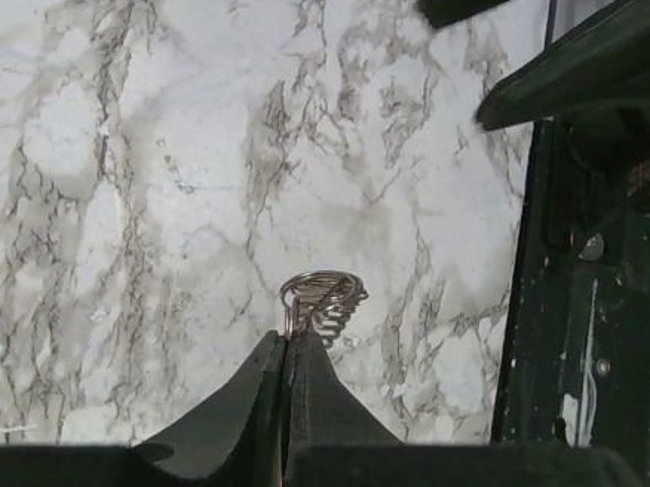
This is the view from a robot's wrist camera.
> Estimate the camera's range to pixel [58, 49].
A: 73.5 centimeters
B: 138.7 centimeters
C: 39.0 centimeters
C
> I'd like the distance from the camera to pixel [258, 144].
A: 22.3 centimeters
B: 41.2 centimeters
B
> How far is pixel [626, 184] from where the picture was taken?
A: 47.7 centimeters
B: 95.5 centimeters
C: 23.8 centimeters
A
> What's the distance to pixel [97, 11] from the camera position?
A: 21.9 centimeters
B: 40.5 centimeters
B
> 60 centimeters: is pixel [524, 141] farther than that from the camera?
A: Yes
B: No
B
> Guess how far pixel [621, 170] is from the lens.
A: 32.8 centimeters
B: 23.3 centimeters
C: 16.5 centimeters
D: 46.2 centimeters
D
